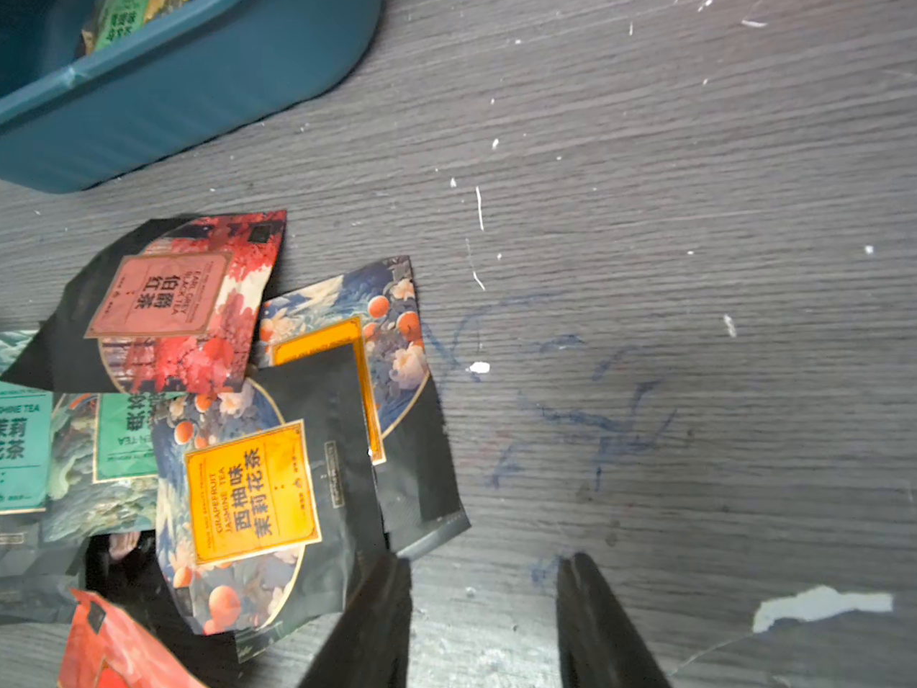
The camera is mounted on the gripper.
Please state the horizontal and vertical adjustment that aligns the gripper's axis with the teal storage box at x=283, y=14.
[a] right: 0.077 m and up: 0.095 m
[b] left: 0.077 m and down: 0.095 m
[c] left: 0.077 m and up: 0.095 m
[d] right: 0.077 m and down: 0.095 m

[c] left: 0.077 m and up: 0.095 m

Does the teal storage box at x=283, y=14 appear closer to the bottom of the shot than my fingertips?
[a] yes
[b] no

[b] no

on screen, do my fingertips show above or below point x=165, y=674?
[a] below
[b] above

[b] above

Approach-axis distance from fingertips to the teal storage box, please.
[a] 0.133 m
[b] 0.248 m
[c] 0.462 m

[a] 0.133 m

